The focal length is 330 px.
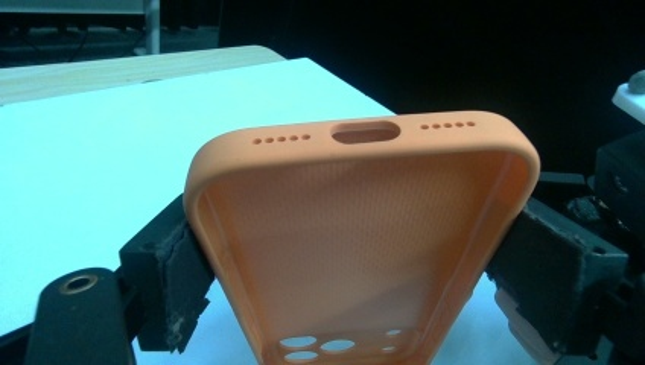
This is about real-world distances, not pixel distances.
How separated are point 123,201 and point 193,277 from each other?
0.191 meters

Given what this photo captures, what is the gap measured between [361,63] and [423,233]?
4.027 feet

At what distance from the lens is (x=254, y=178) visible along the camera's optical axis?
6.7 cm

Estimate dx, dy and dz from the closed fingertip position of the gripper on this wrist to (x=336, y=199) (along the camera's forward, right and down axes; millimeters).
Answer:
(-39, -7, -3)

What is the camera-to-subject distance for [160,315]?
0.218 ft

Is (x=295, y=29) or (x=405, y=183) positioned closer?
(x=405, y=183)

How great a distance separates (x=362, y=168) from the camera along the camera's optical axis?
2.67 inches

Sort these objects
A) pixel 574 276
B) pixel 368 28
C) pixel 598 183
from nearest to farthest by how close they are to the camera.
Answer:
pixel 574 276 → pixel 598 183 → pixel 368 28

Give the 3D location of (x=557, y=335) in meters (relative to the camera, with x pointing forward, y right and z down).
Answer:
(0.066, 0.048, 0.031)

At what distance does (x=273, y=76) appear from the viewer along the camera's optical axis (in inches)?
17.72

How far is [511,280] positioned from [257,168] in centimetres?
6.5

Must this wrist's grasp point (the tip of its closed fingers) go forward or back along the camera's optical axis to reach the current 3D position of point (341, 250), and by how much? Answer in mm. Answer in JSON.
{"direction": "back", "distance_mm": 27}

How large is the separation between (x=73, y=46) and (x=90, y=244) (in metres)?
1.782

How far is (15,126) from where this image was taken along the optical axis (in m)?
0.252

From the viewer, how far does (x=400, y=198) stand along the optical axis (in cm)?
7.4

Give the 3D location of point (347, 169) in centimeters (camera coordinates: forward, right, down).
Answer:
(6.8, 0.5, -0.2)

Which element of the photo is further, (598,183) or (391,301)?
(598,183)

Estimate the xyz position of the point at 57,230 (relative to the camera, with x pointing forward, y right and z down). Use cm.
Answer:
(20.1, -16.3, 3.0)

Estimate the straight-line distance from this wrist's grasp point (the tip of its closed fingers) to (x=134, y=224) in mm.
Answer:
176

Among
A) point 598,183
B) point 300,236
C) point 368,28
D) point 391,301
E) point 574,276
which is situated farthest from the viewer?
point 368,28

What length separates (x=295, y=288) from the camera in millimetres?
96

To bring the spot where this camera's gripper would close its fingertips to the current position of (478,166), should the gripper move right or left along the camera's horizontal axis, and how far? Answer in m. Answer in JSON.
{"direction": "right", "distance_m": 0.022}

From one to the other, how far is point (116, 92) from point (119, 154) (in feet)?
0.318

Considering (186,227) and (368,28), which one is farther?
(368,28)

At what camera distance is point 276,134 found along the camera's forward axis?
0.065m

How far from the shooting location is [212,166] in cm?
6.2

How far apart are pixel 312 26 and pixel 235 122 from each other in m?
1.174
